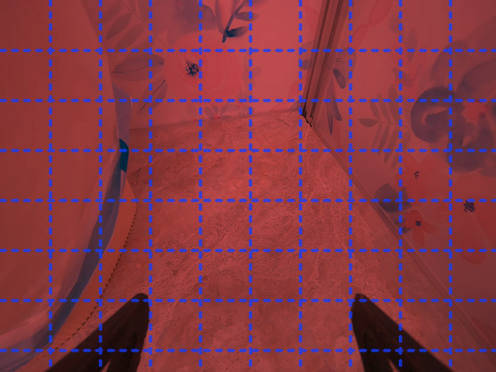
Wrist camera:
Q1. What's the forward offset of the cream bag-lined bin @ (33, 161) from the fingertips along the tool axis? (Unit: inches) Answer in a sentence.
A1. The forward distance from the fingertips along the tool axis to the cream bag-lined bin @ (33, 161) is 1.9 inches.

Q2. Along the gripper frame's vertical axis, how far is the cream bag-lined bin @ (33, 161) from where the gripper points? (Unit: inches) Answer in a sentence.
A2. Aligning the fingers with the cream bag-lined bin @ (33, 161), as seen in the wrist camera, takes a vertical move of 1.8 inches up.

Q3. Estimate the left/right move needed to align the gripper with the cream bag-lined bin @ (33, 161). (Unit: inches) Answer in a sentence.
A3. The horizontal offset in the image from the tool tip to the cream bag-lined bin @ (33, 161) is 5.0 inches left.

